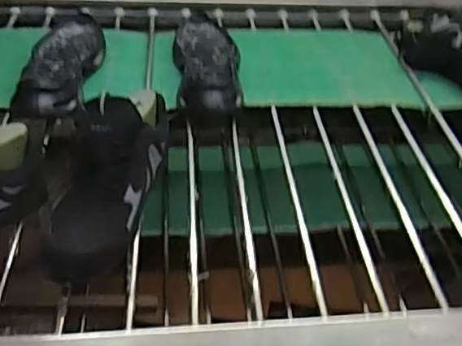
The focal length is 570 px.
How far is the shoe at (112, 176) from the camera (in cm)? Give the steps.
Edge pixels: (145, 90), (68, 284)
Real span across the view ~ 24.8 cm
Span in pixels = sqrt((145 - 68)**2 + (284 - 90)**2) = 209 px
Distance from the camera = focal length * real span / span in pixels = 570 * 24.8 / 209 = 67.6 cm
